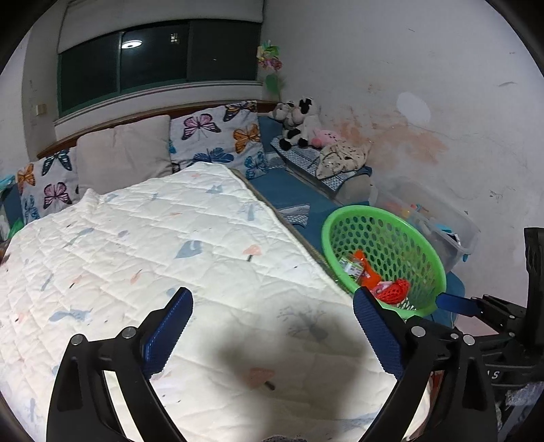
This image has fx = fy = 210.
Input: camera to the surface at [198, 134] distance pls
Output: about 100.0 centimetres
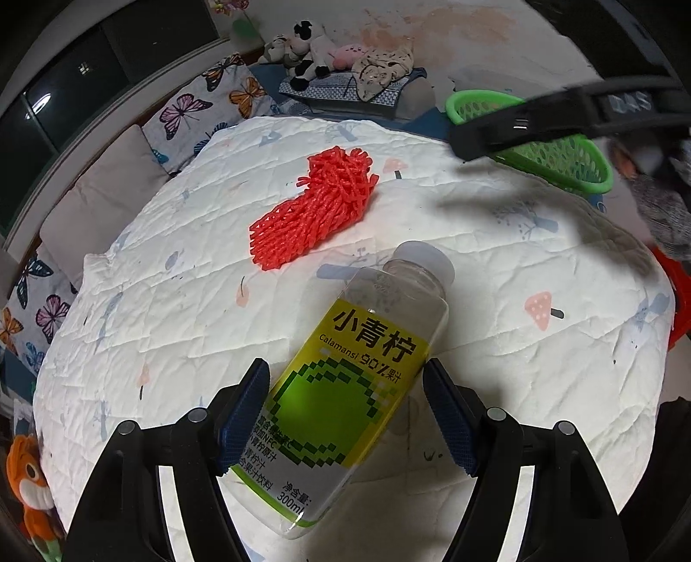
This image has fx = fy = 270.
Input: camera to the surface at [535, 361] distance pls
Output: about 12.6 centimetres
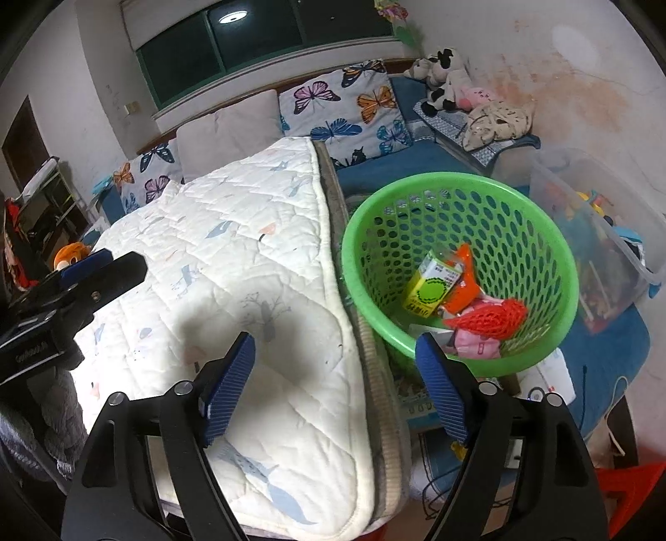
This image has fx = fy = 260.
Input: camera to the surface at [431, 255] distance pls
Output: about 35.8 centimetres
